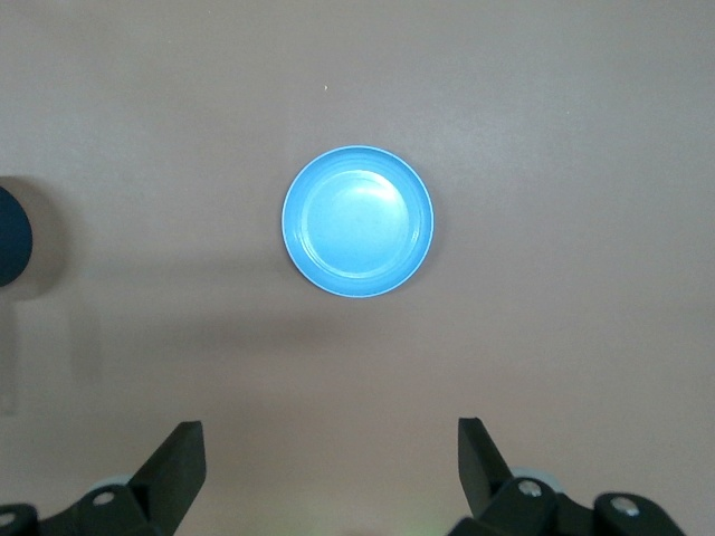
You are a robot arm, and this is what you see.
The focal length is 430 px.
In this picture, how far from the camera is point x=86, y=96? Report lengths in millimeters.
About 561 millimeters from the camera.

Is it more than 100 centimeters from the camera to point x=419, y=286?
nope

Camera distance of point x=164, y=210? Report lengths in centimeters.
That's 58.4 centimeters.

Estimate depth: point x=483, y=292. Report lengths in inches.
That's 23.2 inches.

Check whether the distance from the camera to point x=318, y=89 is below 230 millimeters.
nope

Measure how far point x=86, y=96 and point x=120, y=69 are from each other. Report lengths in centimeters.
Estimated: 5.8 centimeters.

